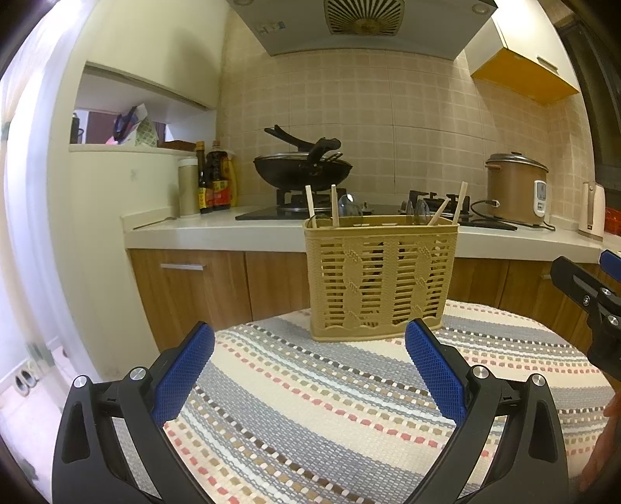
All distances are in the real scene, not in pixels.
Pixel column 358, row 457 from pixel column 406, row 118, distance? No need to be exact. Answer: 111 cm
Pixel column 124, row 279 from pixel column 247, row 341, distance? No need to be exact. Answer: 53 cm
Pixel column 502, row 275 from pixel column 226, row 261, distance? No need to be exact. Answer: 63 cm
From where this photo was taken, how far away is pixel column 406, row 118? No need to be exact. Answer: 85 cm
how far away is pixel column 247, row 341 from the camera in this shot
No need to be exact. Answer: 30 cm
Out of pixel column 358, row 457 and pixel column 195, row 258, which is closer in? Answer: Pixel column 358, row 457
